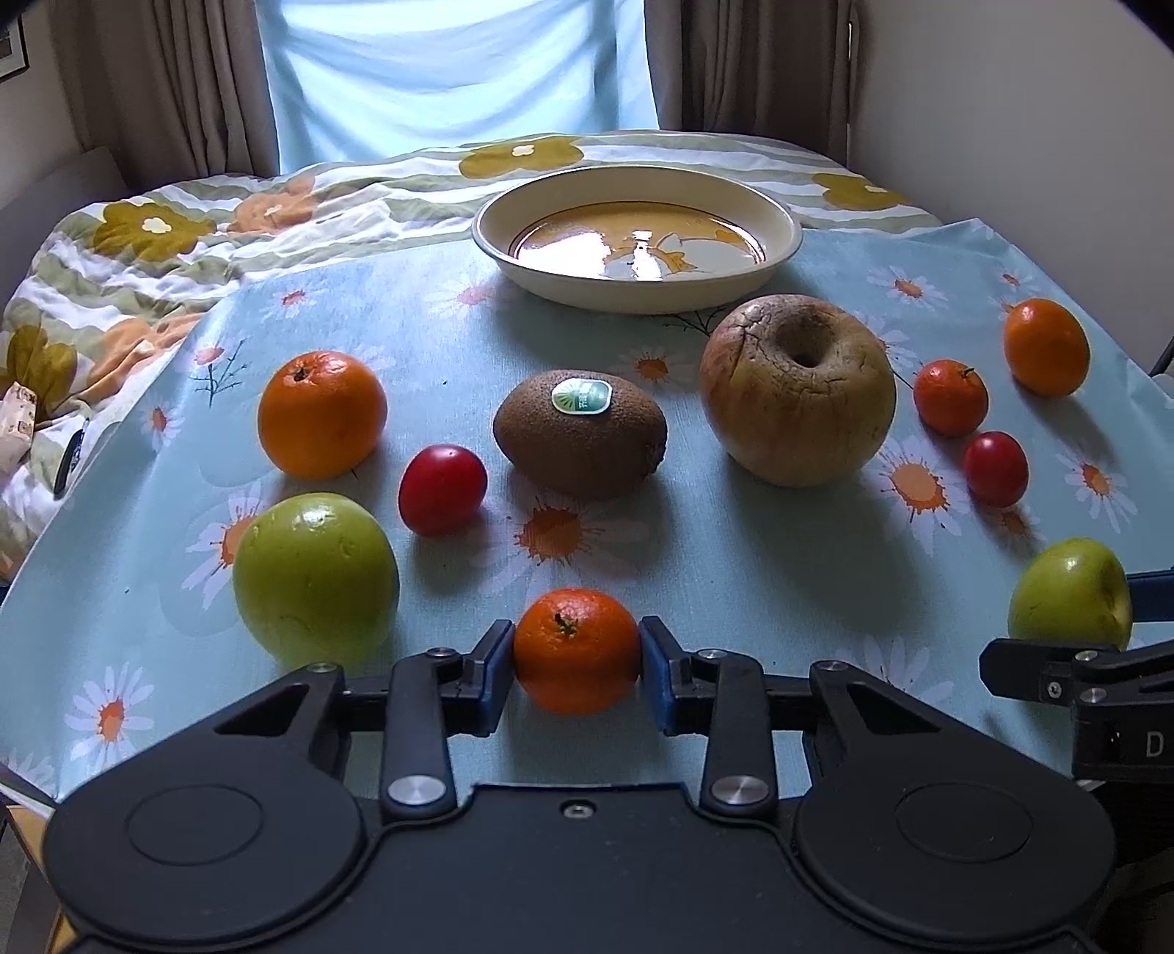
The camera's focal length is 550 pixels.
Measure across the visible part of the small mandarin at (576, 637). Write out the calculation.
Real span ~ 3.3 cm
Edge pixels: (576, 588), (576, 715)
Span in pixels = 715 - 588 = 127 px
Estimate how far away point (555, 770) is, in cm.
14.2
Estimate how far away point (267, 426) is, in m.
0.192
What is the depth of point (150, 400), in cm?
23.5
